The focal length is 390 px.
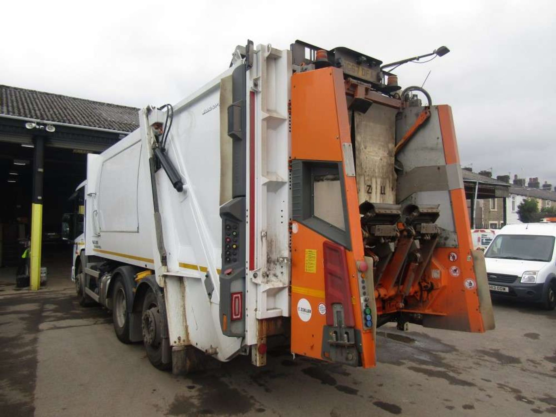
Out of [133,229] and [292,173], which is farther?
[133,229]

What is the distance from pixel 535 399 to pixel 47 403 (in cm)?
498

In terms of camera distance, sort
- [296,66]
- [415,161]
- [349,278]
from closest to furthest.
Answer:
1. [349,278]
2. [296,66]
3. [415,161]

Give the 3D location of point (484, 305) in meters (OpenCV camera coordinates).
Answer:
(2.04, 0.96, 3.89)

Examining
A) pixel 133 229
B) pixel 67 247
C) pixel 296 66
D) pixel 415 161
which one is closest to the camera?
pixel 296 66

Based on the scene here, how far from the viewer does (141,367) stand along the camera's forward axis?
4.86m

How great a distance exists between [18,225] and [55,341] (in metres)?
17.3

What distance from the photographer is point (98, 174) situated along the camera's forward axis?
24.5 ft

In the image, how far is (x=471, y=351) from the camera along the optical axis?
5.76 metres

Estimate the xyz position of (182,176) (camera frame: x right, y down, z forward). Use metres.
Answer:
(-1.04, -0.35, 4.27)

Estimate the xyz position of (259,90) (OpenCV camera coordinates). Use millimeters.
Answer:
(-157, -975, 3262)

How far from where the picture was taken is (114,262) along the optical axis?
711cm

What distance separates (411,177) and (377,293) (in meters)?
1.45

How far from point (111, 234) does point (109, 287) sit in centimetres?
98

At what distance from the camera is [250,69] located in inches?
131

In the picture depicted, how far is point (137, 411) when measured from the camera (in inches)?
146

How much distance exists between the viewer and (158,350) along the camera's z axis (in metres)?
4.55

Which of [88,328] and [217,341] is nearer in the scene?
[217,341]

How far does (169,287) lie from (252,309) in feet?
4.85

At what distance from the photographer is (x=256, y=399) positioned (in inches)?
154

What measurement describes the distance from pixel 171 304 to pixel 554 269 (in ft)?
28.3

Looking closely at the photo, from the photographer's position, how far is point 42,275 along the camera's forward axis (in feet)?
42.1

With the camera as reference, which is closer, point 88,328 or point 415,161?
point 415,161
